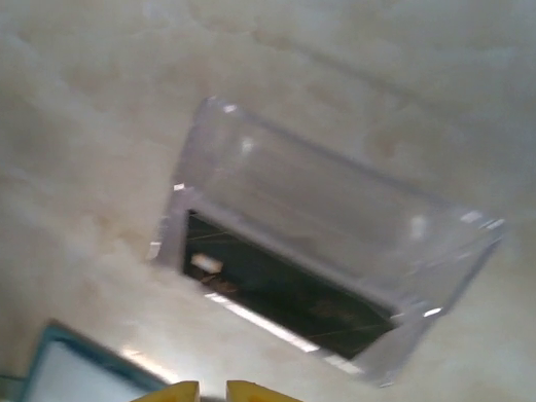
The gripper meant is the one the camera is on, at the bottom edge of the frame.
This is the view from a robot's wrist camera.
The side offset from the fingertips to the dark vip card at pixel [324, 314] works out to 4.3 cm to the right.
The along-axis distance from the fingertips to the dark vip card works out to 5.8 cm.
